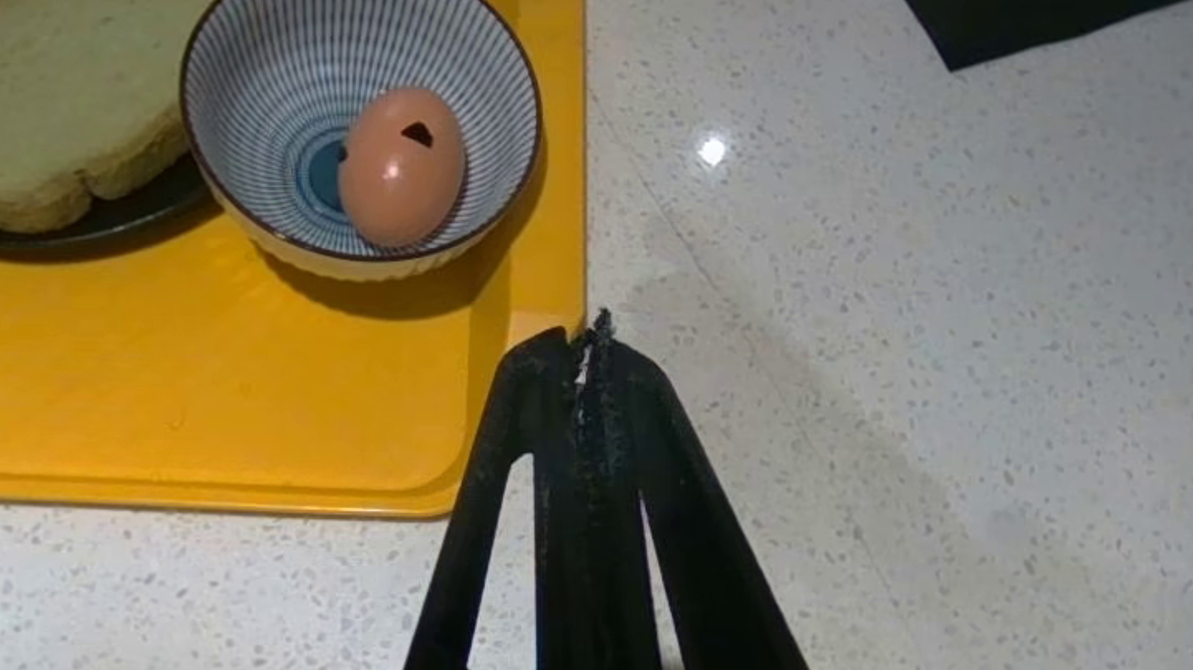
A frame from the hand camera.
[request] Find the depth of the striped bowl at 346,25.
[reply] 14.4 inches.
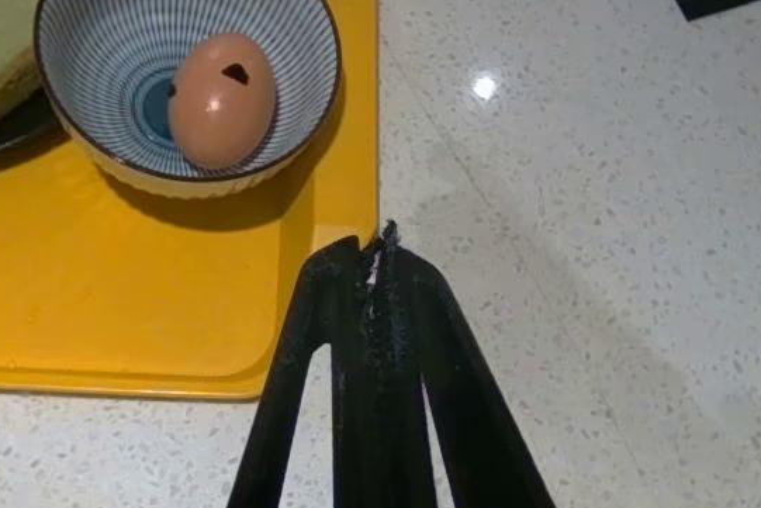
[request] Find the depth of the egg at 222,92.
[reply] 13.3 inches.
